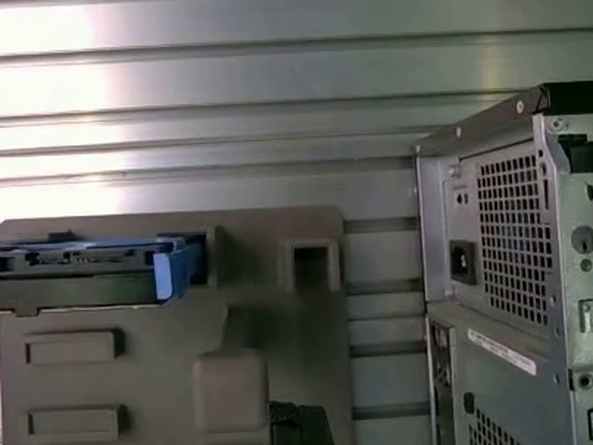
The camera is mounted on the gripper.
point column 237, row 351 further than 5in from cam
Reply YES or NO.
YES
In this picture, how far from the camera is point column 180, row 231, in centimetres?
That's 36.4cm.
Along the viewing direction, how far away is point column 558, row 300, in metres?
I'd estimate 0.212m.
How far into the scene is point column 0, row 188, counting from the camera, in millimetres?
Close to 360mm.
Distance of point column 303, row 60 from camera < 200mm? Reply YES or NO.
NO
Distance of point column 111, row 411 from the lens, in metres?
The depth is 0.349m.
